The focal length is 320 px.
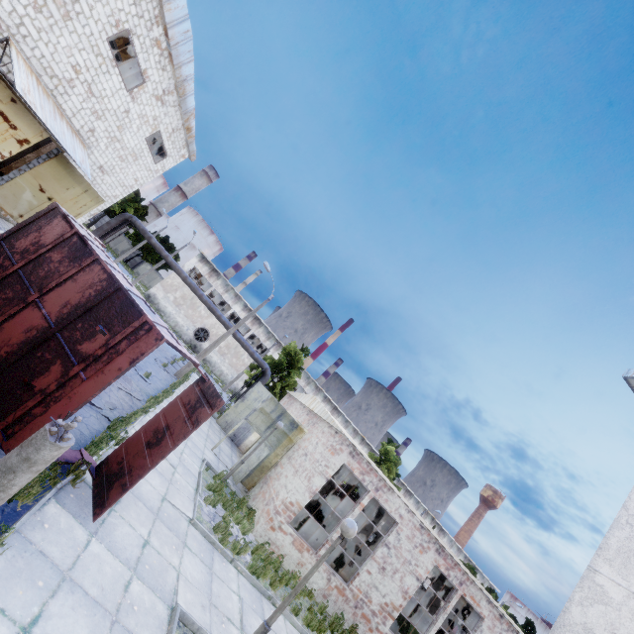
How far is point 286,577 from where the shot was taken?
36.0 feet

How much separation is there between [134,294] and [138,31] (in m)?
13.4

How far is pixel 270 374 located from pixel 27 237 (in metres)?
22.3

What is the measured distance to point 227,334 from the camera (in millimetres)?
23016

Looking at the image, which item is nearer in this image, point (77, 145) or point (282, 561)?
point (282, 561)

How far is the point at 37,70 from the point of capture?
12.0m

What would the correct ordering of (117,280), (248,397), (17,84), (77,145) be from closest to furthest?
(117,280) < (17,84) < (77,145) < (248,397)

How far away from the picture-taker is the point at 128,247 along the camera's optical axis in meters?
59.7

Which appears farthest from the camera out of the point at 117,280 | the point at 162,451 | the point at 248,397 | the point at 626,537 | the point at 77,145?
the point at 248,397

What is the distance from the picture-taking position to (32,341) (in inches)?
249

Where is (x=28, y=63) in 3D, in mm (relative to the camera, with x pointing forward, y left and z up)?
(11500, 10476, 9182)

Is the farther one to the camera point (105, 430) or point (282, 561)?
point (282, 561)

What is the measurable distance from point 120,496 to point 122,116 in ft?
60.6

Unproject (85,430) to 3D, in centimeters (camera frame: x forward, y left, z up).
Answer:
(795, 580, -284)

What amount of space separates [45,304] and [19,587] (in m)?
4.99

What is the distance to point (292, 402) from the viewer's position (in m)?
22.3

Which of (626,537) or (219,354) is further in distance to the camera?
(219,354)

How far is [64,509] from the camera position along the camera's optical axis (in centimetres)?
557

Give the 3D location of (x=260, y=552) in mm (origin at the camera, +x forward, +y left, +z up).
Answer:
(10477, 1883, -7776)

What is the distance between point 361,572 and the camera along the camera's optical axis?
1290cm

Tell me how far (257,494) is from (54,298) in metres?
11.8

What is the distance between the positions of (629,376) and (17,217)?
2305 centimetres

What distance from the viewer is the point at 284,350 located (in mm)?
30094
